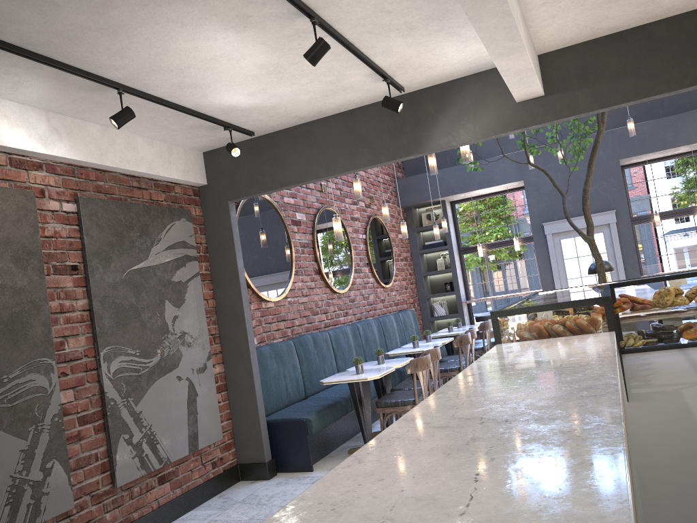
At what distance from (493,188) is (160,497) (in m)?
7.87

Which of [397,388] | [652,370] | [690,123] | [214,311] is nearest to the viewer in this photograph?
[652,370]

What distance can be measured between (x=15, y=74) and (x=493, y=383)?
319 centimetres

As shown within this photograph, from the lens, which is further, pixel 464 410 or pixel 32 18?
pixel 32 18

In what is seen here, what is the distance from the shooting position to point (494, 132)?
14.8 feet

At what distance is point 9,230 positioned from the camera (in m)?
3.68

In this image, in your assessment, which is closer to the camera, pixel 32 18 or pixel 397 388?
pixel 32 18

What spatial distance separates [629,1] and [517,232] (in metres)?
7.45

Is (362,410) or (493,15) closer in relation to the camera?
(493,15)

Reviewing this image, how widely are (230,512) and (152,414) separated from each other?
0.95 m

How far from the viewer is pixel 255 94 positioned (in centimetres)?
430

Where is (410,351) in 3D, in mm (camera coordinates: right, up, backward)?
(723, -991, -7083)

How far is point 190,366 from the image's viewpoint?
5.01 meters

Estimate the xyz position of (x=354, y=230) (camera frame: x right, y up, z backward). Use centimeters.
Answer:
(9, 54, -891)

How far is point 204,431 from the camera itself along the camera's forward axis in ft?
16.5

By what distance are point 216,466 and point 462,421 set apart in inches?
170

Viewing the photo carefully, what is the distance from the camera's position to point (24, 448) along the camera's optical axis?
3.54 meters

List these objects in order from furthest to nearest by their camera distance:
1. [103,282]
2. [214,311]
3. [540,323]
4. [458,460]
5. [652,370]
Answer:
[214,311], [103,282], [652,370], [540,323], [458,460]

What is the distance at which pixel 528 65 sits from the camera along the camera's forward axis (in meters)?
3.69

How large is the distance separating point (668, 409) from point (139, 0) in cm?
291

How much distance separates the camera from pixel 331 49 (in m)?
3.74

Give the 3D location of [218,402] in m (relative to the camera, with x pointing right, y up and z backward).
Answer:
(-1.15, -1.19, -5.33)

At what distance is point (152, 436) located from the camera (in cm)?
448
